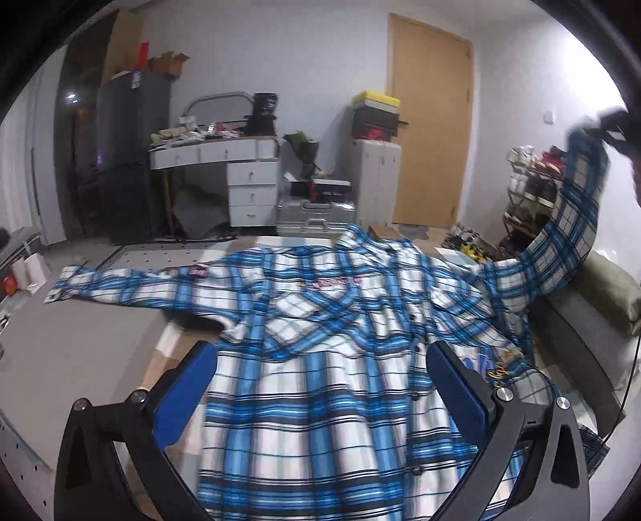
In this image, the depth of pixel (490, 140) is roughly 156 cm.
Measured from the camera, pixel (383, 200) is 162 cm away.
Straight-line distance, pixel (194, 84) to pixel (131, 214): 119 cm.
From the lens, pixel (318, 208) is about 143 cm away.
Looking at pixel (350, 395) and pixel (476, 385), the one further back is pixel (350, 395).
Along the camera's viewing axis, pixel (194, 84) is 140 cm out.
